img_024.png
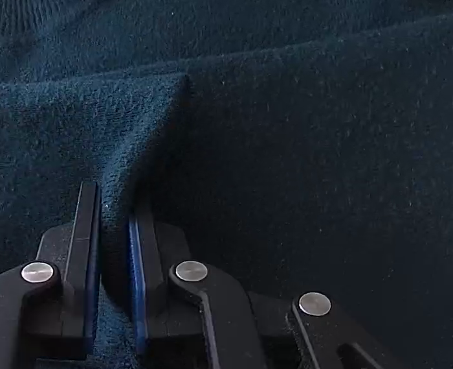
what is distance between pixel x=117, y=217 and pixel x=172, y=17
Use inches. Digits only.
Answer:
3.0
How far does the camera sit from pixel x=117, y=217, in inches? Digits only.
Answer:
4.3
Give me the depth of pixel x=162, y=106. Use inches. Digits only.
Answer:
4.7
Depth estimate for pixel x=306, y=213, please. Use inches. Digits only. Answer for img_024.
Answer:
4.5
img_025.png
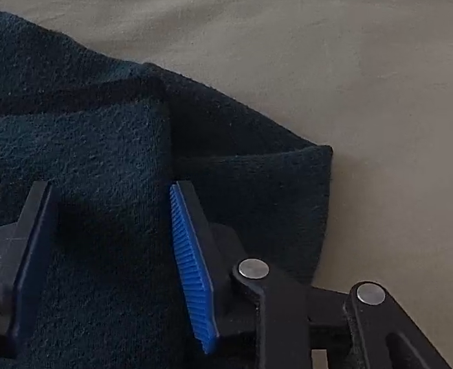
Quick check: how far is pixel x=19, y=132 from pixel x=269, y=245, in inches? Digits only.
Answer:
3.7
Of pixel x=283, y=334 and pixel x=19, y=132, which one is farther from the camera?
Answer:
pixel x=19, y=132
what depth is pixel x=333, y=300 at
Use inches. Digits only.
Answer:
3.2
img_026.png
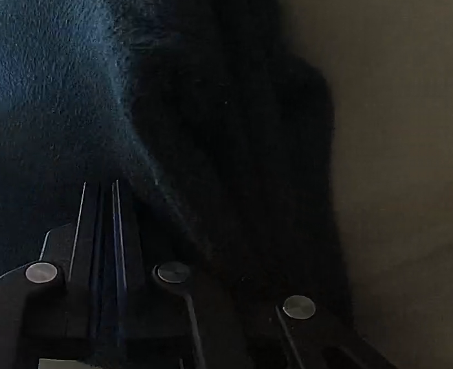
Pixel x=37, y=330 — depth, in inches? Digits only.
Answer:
2.7
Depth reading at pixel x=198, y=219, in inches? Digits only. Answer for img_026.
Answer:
3.9
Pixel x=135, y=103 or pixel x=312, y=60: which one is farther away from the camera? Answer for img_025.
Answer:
pixel x=312, y=60
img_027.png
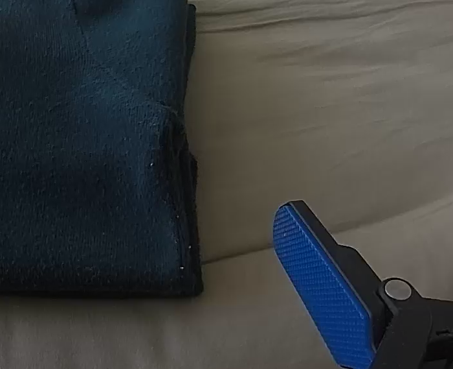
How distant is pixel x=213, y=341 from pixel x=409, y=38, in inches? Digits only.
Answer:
11.6
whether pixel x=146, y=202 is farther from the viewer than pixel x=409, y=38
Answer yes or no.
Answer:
no
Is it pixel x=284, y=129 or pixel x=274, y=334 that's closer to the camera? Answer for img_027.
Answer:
pixel x=274, y=334
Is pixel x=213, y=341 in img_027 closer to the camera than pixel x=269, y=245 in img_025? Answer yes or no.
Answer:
no
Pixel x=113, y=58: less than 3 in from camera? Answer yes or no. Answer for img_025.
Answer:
no
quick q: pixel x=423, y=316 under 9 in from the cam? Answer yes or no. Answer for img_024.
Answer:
yes
